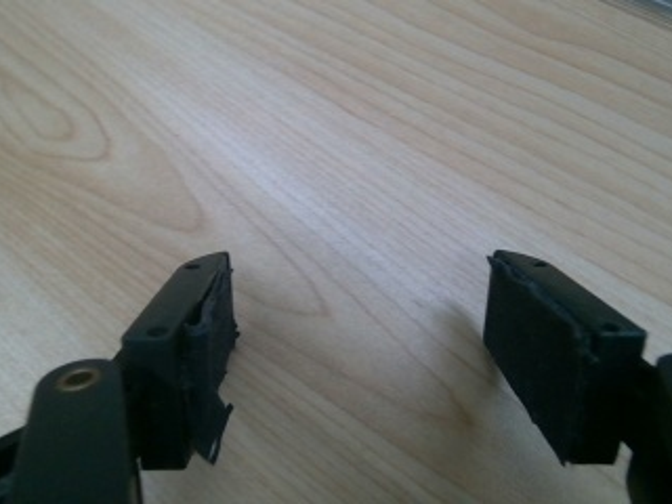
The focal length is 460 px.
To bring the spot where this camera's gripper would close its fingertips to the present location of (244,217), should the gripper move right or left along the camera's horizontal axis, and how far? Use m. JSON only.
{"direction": "left", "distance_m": 0.030}

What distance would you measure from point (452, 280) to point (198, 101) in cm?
9.1

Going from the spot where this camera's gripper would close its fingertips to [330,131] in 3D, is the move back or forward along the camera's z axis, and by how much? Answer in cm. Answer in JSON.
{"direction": "forward", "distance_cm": 2.1}

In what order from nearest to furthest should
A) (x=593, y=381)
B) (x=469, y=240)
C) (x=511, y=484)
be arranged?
(x=593, y=381)
(x=511, y=484)
(x=469, y=240)

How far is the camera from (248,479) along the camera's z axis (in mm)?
96

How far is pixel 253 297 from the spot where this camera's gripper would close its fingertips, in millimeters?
27

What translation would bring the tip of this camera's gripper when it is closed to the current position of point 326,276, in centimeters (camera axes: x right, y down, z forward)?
(-0.8, 0.0, 0.3)

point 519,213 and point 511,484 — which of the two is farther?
point 519,213

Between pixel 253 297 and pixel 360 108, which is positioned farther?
pixel 360 108

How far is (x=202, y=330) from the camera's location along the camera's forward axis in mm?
68

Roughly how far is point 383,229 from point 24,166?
10.1 cm

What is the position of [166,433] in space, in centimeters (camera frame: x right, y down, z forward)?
(-2.5, 2.6, 6.5)

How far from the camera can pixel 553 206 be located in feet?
0.420

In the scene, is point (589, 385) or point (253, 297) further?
point (253, 297)

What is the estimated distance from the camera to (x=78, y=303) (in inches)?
4.25

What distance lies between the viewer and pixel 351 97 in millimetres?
140

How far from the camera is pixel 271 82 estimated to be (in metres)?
0.141

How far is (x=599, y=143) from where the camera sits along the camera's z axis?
0.139 m

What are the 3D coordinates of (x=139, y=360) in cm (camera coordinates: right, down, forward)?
(-2.7, 1.5, 6.3)

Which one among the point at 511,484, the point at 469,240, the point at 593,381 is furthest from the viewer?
the point at 469,240

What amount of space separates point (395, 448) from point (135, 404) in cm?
6.0

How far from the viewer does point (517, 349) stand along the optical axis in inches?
3.24

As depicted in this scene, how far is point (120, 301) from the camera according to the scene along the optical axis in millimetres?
109

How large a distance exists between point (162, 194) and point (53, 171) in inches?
1.25

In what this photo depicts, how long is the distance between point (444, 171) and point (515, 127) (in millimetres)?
29

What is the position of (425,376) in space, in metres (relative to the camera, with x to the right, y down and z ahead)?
(0.021, 0.029, 0.108)

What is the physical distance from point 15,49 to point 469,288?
0.518 ft
